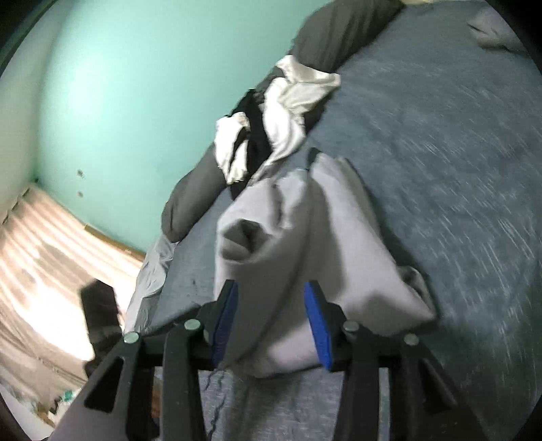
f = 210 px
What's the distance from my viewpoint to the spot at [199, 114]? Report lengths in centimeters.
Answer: 104.4 centimeters
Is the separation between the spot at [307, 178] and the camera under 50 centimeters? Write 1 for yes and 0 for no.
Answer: 1
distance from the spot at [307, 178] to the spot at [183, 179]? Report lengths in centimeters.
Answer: 118.9 centimeters
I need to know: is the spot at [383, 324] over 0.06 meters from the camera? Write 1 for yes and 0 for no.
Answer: 1
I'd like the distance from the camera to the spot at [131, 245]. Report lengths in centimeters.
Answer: 189.2 centimeters
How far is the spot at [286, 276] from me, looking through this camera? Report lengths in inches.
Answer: 8.0 inches
